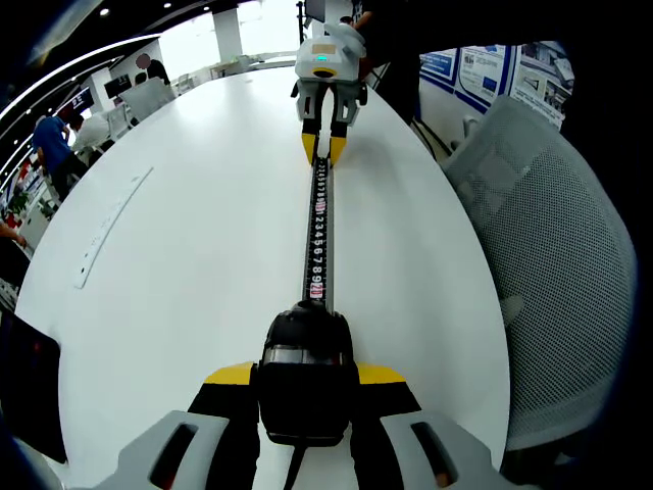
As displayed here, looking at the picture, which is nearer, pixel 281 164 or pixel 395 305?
pixel 395 305

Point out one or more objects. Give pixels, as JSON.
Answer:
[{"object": "grey mesh chair", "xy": [551, 256]}]

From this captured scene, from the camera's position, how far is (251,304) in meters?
0.19

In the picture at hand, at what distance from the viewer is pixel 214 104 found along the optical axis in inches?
23.16

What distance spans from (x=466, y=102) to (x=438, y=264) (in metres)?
2.22

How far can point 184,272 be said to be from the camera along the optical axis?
207 mm

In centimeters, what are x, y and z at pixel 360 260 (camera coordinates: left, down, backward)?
(-4.5, 0.2, -21.1)

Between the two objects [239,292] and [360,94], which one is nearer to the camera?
[239,292]

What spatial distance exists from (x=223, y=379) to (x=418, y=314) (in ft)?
0.55

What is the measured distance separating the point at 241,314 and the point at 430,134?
9.454ft

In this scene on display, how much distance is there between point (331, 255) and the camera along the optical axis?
0.21 metres

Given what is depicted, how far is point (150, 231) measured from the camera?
245 mm

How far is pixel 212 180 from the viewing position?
11.65 inches

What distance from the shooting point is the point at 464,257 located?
0.21m

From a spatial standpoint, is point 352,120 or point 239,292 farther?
point 352,120

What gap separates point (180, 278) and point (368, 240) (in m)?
0.21

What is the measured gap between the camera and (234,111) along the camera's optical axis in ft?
1.62

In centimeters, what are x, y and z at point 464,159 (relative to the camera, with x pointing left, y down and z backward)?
(-24.6, -16.2, -26.5)
